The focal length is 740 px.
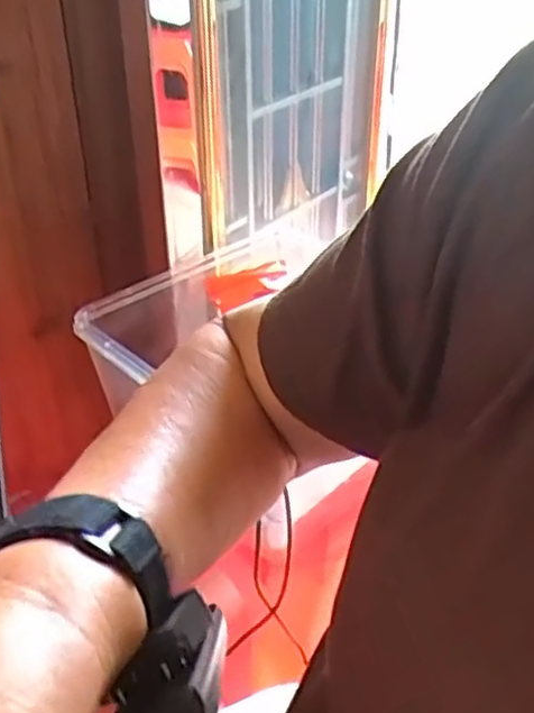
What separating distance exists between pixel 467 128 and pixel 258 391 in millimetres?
169

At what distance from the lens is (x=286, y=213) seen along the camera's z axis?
3.248 ft

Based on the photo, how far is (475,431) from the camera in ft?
0.743

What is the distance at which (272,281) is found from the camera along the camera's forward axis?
900mm

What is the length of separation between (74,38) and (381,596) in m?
0.805

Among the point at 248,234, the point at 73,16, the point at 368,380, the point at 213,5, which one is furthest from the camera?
the point at 248,234

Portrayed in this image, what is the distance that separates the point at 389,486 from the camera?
0.828 feet

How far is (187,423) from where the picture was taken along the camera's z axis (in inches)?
12.92

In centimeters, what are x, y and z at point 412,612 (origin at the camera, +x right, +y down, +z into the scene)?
(4.2, 7.4, 21.9)

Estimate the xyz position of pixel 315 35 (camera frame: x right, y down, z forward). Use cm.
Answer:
(5.9, -39.3, 88.6)

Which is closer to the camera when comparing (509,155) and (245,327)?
(509,155)

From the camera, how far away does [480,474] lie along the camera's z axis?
0.721 ft

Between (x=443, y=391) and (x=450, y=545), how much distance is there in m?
0.053

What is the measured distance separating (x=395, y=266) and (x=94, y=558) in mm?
144

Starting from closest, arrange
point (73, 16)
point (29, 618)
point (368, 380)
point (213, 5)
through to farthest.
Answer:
point (29, 618), point (368, 380), point (213, 5), point (73, 16)

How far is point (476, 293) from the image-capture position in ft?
0.768

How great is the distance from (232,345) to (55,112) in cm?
81.1

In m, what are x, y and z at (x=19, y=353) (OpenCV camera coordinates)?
(-0.293, -0.005, 0.910)

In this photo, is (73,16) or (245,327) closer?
(245,327)

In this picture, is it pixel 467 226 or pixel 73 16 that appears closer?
pixel 467 226

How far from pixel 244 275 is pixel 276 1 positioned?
31.1cm

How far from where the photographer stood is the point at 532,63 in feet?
0.776

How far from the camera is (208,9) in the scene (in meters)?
0.714
